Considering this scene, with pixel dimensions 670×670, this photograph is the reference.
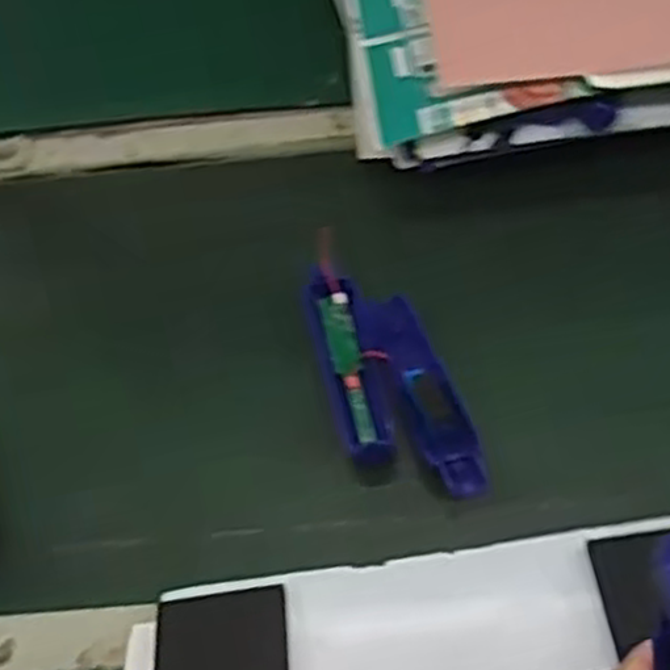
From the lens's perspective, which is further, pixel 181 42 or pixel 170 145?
pixel 181 42

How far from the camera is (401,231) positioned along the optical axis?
1.01 metres

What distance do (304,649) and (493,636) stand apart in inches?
4.25

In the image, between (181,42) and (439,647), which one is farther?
(181,42)

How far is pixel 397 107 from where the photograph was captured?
77.2cm

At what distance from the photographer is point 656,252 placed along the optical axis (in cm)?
92.0

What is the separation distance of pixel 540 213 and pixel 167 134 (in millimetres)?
368

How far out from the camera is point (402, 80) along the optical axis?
30.86 inches

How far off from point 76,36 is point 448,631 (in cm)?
79.5

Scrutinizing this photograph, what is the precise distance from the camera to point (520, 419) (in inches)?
40.05

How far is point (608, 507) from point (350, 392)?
0.45 m

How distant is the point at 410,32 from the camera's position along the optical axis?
0.82 m

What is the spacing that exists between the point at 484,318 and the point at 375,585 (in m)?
0.50

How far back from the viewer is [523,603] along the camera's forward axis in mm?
526

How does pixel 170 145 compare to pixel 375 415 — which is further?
pixel 170 145

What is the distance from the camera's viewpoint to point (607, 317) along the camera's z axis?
0.96m

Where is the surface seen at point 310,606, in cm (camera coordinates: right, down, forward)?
(-1.4, 15.9, 56.0)

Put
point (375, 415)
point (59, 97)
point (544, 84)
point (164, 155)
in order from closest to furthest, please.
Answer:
point (375, 415)
point (544, 84)
point (164, 155)
point (59, 97)

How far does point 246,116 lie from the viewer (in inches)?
35.22

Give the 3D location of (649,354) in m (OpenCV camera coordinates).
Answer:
(0.313, 0.019, 0.945)

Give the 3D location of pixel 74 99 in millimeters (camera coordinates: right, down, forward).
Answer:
(-268, -243, 1031)

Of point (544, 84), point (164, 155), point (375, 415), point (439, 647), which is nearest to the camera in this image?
point (439, 647)

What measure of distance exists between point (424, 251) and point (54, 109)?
0.41m
